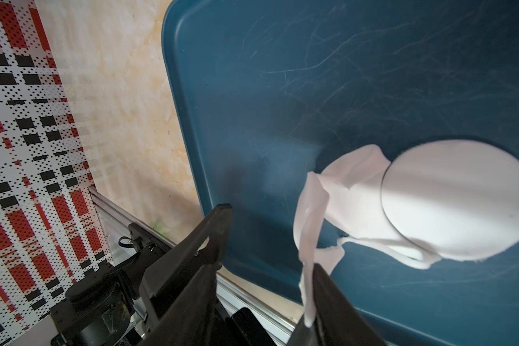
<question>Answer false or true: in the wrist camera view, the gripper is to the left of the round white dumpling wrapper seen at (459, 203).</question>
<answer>true</answer>
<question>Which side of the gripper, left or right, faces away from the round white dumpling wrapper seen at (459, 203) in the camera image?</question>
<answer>left</answer>
